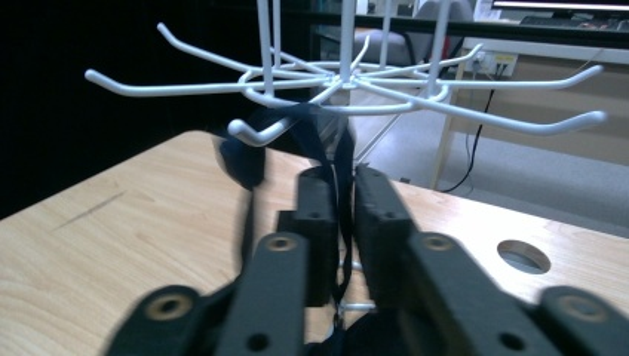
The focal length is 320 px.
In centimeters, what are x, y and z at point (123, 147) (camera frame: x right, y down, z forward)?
(-70.5, -11.2, 119.2)

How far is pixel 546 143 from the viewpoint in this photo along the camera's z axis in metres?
1.244

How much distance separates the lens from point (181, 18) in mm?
1253

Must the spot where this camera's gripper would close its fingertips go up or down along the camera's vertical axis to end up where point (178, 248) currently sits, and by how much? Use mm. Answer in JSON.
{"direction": "down", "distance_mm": 69}

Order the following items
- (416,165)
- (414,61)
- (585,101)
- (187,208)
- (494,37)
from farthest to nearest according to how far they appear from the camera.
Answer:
1. (414,61)
2. (416,165)
3. (585,101)
4. (494,37)
5. (187,208)

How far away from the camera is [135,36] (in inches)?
43.89

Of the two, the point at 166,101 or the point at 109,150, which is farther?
the point at 166,101

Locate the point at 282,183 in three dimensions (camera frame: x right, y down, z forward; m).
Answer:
(-0.043, 0.008, 0.450)

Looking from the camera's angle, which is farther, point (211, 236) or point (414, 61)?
point (414, 61)

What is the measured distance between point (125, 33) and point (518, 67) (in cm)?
138.1

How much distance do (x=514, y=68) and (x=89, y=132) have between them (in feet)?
4.926

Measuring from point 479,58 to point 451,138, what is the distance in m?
0.399

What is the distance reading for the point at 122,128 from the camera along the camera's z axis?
1.165 metres

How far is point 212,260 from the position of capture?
1.073 ft

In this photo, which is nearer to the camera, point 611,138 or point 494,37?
point 494,37

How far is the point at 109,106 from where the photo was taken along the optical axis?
43.32 inches

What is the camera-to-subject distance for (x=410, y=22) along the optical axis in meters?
0.945

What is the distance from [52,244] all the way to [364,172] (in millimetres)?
390

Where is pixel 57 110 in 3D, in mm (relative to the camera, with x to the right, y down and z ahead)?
(-774, -203, 965)

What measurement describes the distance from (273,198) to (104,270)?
0.197 m

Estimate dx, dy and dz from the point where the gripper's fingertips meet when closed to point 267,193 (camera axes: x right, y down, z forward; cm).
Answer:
(-7.0, 1.4, 31.6)

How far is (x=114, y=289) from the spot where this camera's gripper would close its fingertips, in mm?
282

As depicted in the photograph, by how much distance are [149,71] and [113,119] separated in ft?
0.722

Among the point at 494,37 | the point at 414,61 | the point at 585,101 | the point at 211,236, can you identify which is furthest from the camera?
the point at 414,61

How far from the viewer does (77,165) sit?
3.495 ft

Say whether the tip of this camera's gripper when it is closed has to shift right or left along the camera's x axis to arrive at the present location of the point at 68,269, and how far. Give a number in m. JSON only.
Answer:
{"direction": "left", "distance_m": 0.250}

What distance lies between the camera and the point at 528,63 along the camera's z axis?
1.137 meters
